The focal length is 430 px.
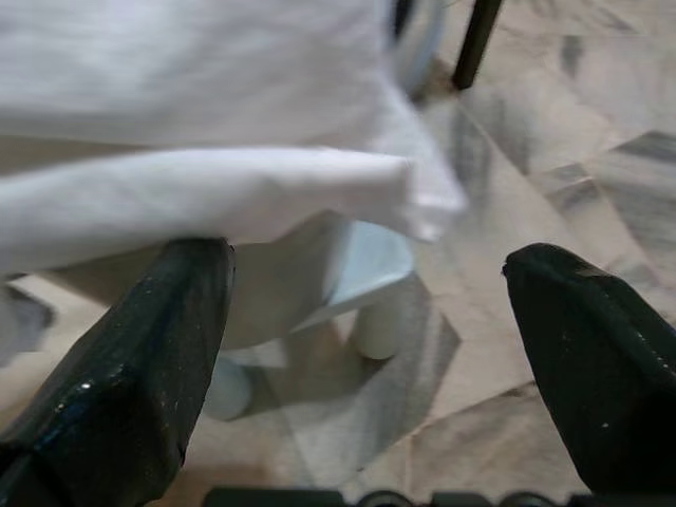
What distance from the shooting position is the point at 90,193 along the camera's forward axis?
8.1 cm

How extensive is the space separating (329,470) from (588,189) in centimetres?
72.1

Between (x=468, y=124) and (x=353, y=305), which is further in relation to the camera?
(x=468, y=124)

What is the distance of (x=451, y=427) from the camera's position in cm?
65.5

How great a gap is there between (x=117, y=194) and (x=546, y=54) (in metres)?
1.172

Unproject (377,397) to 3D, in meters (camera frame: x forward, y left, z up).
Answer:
(0.669, -0.062, -0.230)

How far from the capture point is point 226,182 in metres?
0.084

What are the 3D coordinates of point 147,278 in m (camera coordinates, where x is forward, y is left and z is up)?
(0.071, 0.032, -0.005)

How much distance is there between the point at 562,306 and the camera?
0.078 m

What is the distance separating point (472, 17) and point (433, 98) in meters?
0.171

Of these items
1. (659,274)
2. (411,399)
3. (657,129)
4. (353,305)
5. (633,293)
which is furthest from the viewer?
(657,129)

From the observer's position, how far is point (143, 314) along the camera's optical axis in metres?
0.064

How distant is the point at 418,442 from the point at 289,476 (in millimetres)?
196

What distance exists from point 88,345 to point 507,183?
89.6cm

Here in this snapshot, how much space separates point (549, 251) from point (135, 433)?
0.263 ft

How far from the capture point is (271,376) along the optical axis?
2.210 feet

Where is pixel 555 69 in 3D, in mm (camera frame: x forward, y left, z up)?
(997, -505, 421)

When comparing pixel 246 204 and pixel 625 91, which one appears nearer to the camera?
pixel 246 204

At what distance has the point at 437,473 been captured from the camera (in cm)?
62.6

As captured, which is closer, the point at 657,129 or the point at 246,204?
the point at 246,204

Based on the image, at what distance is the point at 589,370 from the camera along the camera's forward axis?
0.234ft

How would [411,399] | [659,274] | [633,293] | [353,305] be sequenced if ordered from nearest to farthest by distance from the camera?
[633,293] < [353,305] < [411,399] < [659,274]

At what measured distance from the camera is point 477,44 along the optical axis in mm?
863
